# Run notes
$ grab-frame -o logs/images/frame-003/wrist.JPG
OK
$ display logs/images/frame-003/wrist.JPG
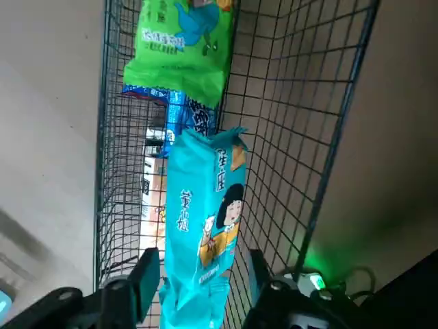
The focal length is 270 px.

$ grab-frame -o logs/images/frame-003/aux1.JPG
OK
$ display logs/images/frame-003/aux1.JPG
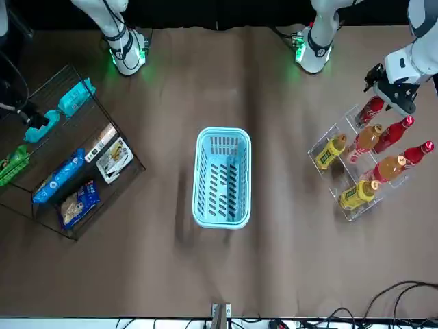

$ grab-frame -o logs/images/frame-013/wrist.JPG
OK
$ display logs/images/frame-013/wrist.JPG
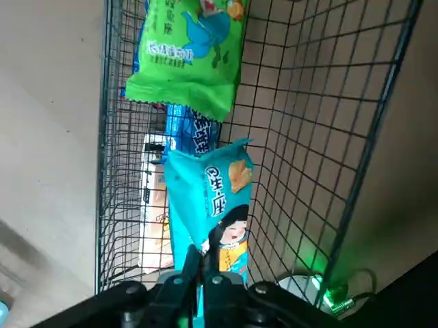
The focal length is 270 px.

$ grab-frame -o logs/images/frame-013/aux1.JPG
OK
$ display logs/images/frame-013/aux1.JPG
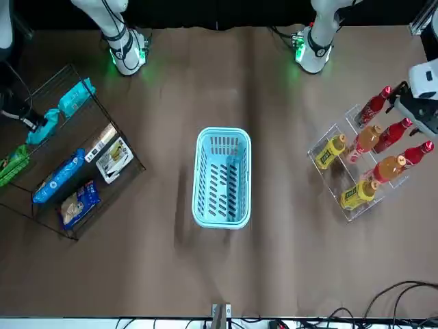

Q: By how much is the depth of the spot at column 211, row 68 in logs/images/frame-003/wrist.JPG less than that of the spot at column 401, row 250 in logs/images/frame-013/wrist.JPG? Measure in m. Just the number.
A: 0.565
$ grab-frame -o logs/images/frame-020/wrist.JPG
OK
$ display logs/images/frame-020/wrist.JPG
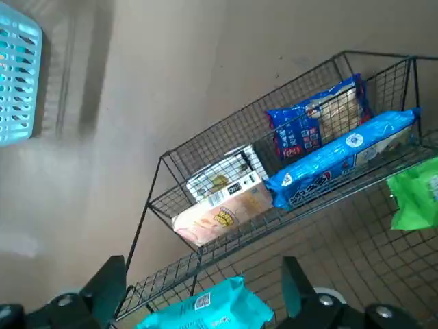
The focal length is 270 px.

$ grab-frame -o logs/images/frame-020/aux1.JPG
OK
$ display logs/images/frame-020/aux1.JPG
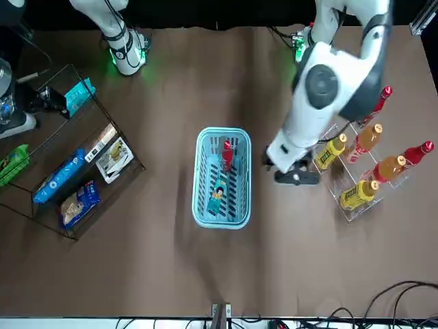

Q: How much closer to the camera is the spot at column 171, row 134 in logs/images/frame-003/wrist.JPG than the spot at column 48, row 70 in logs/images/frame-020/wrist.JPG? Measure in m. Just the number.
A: 0.242
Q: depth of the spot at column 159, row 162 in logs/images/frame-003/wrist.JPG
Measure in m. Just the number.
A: 0.344
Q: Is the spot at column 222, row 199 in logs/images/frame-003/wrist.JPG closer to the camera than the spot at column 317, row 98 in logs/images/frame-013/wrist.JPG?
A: Yep.
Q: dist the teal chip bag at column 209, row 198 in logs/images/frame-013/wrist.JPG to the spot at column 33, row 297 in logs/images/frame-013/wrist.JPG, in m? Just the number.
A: 0.657
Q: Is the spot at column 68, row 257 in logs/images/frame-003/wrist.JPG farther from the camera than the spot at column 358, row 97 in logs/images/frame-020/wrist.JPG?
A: Yep.
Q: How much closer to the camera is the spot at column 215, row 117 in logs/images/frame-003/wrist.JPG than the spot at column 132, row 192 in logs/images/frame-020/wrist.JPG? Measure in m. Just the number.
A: 0.260
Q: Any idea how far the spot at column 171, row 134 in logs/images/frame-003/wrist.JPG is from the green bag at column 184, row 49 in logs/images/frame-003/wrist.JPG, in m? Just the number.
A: 0.202
